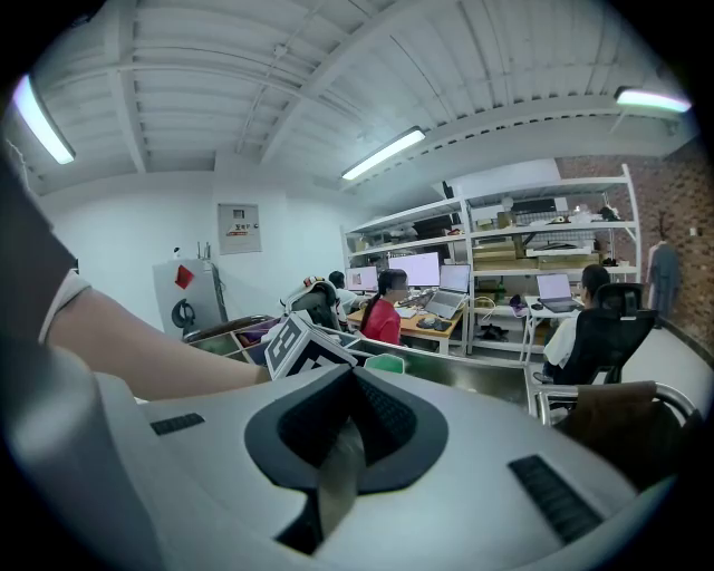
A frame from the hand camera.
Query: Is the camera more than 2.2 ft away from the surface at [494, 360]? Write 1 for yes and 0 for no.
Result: 1
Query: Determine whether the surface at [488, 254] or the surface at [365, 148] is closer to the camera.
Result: The surface at [488, 254]
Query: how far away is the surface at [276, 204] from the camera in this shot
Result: 6.4 ft
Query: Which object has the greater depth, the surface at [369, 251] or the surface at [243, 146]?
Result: The surface at [369, 251]
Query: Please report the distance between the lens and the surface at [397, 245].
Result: 7.5 ft
